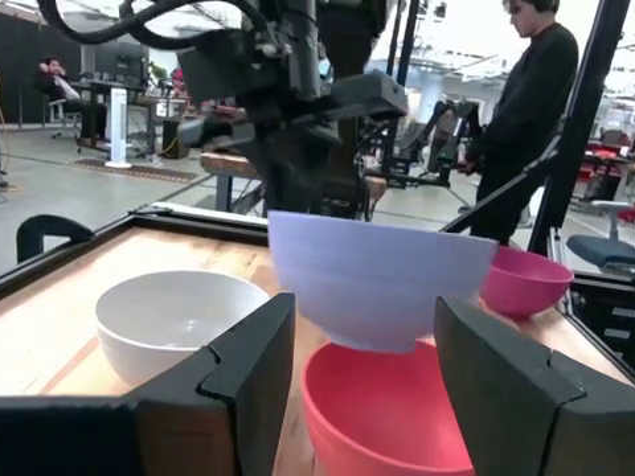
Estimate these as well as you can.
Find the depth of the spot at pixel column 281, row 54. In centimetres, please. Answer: Approximately 27.7 cm.
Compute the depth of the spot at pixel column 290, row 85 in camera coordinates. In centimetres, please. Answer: It's about 29.0 cm away.
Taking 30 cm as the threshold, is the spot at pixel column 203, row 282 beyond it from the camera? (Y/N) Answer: Y.
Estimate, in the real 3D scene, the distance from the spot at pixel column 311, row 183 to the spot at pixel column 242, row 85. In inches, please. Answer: roughly 3.4 in
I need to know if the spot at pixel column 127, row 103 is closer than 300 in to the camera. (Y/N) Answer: Y.
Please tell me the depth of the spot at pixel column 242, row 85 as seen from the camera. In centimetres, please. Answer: The spot at pixel column 242, row 85 sits about 26.7 cm away.
